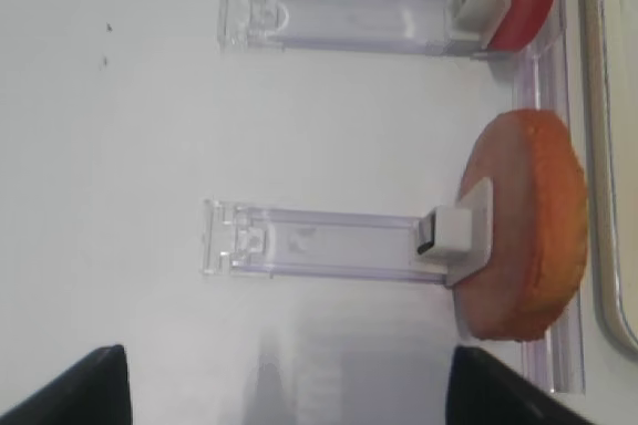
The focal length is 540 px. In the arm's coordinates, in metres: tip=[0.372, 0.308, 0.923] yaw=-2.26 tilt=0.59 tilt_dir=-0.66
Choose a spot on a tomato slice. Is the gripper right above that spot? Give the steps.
Tomato slice: at (522, 17)
Spot straight below the gripper: (291, 363)
Offset right in the image ≈ 0.115 m
Offset up in the image ≈ 0.164 m
Image right, in the arm's axes = (cos(yaw), sin(yaw)) = (cos(-2.26), sin(-2.26)) = (-0.636, -0.772)
Image up, in the arm's axes = (-sin(yaw), cos(yaw)) = (0.772, -0.636)
Move = offset right · image right + offset up · image up = 0.115 · (-0.636, -0.772) + 0.164 · (0.772, -0.636) = (0.053, -0.193) m
Goal = tip + move = (0.372, 0.308) + (0.053, -0.193) = (0.425, 0.115) m
Distance to move = √(0.053² + (-0.193)²) = 0.200 m
Lined up (within 0.02 m)? 0.200 ≥ 0.02, so no
